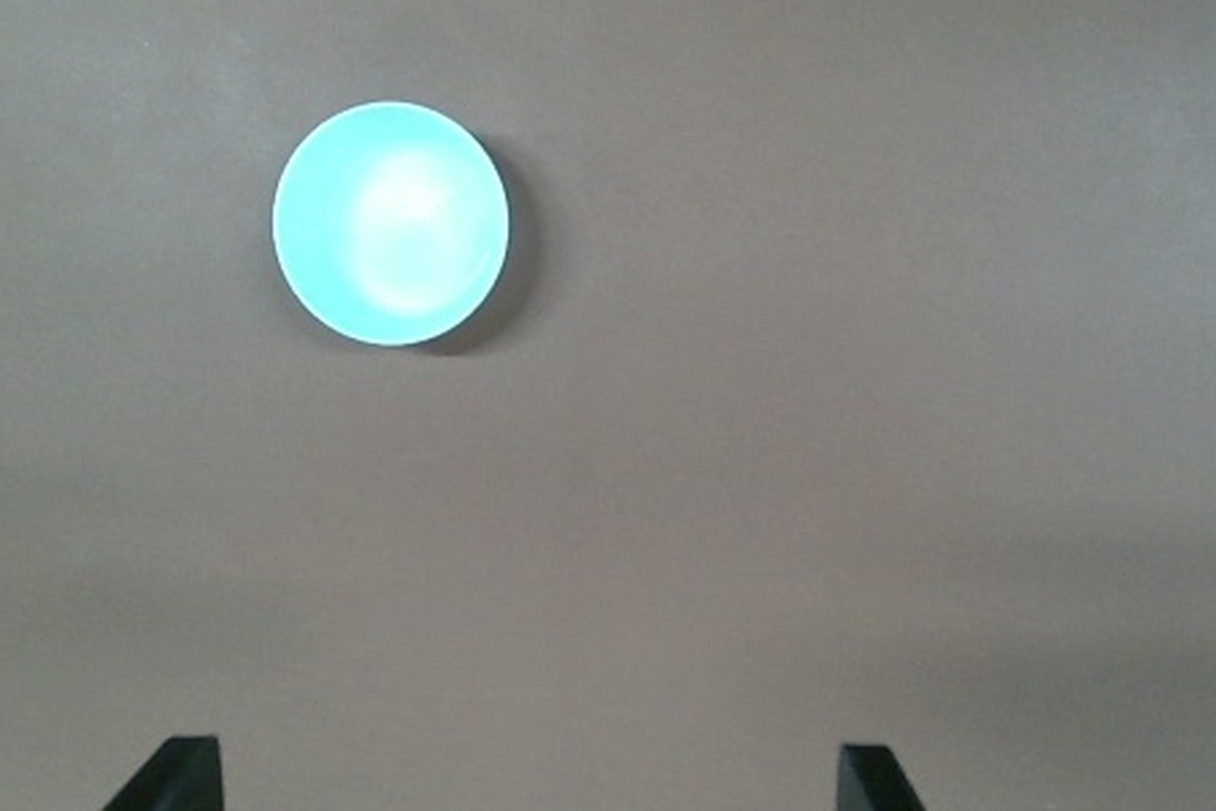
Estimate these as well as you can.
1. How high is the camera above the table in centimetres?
About 56.0 centimetres.
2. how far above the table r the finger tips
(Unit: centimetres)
About 40.3 centimetres.
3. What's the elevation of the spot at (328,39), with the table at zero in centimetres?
About 0.0 centimetres.
